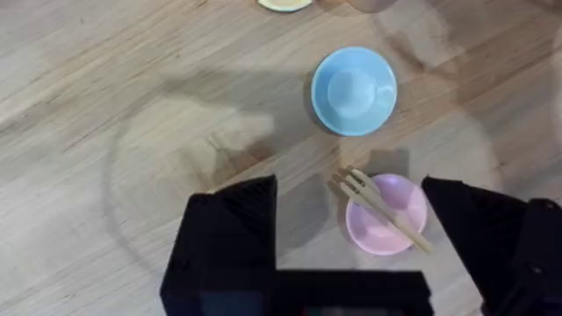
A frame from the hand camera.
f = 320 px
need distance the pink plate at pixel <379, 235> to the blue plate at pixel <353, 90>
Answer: 5.6 in
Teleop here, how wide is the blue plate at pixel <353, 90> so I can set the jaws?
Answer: 3.2 in
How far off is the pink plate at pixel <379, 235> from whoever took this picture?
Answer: 12.3 in
